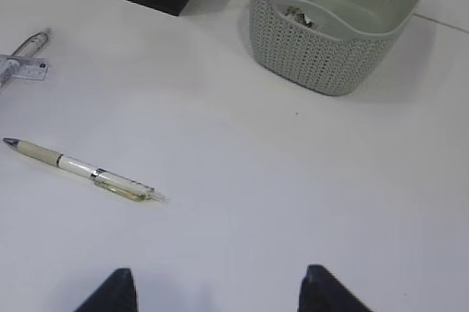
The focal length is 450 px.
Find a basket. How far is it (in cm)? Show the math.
Location: (323, 33)
Endpoints: (251, 38), (397, 38)
Size in pixels = 397 − 251 = 146 px
Real size ≈ 14.3 cm
Depth = focal length × real size / size in pixels = 450 × 14.3 / 146 = 44.1 cm
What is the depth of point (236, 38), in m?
0.52
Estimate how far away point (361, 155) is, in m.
0.45
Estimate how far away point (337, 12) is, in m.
0.57
